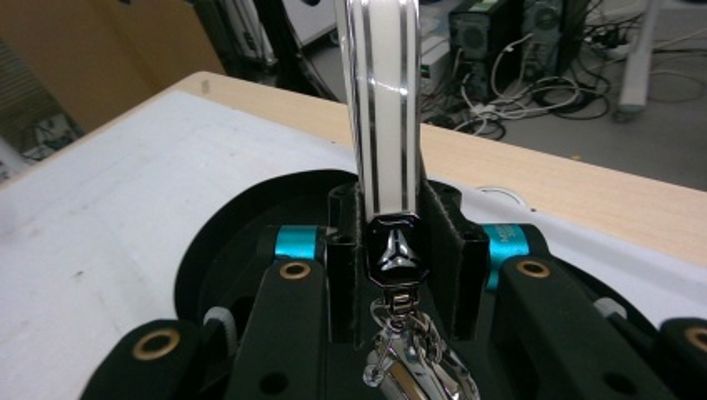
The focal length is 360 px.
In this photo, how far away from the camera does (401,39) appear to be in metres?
0.082

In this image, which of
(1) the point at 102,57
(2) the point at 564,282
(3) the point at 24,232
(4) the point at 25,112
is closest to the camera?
(2) the point at 564,282

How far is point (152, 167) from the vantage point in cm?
43.7

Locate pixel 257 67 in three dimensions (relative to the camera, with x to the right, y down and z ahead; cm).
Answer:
(-57.2, -78.7, 215.6)

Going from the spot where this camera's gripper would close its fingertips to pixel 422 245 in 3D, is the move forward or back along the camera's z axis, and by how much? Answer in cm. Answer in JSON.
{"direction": "back", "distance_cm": 2.0}

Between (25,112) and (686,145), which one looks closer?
(686,145)

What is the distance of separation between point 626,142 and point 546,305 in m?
1.464

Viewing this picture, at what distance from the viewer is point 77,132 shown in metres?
2.009

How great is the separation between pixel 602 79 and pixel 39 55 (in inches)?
92.36

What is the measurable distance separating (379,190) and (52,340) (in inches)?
12.55

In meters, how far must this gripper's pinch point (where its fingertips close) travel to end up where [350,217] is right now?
0.028

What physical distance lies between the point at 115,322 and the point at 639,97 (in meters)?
1.562

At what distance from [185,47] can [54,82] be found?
60.2cm

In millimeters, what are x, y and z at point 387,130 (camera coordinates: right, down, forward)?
(8, -16, 87)

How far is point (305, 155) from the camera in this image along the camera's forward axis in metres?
0.370

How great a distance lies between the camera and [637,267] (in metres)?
0.207

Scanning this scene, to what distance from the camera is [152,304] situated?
276 mm

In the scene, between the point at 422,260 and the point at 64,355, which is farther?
the point at 64,355

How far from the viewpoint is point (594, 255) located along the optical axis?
0.220 metres

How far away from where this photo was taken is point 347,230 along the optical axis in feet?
0.264

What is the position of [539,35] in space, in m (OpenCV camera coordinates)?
(0.751, -0.661, 1.453)

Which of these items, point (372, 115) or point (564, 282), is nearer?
point (564, 282)

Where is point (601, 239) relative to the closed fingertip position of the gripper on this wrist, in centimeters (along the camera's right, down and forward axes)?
(14.6, 1.8, 11.3)

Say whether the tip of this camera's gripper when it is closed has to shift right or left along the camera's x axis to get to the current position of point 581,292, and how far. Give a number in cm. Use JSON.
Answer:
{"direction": "right", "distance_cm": 2.9}

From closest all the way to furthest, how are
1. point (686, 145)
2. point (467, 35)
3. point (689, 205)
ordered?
point (689, 205), point (686, 145), point (467, 35)

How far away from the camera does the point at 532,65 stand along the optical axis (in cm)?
154.3

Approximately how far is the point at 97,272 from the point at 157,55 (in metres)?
1.842
